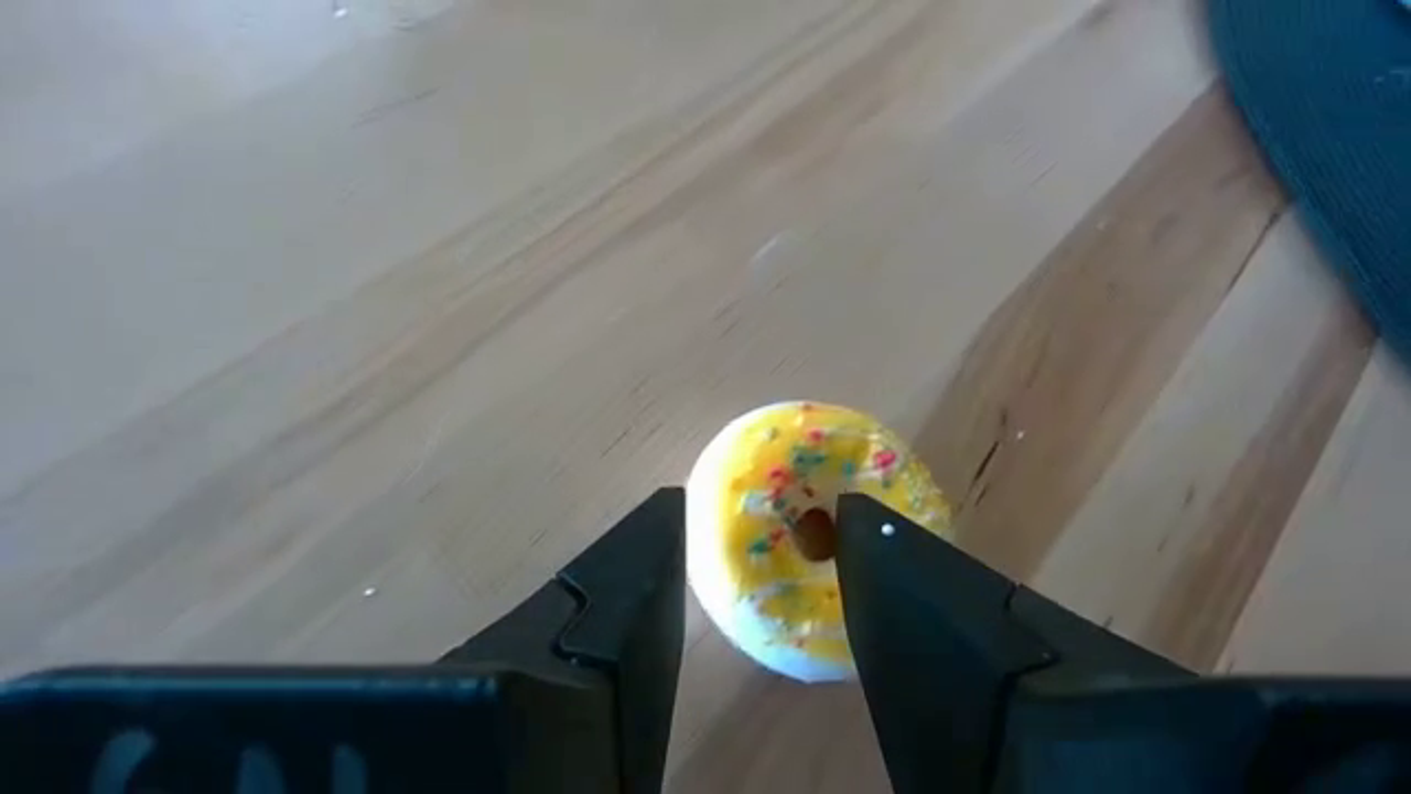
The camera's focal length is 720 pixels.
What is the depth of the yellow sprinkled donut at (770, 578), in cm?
12.4
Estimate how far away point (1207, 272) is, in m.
0.20
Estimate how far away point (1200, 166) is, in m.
0.22
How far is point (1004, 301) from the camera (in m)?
0.17
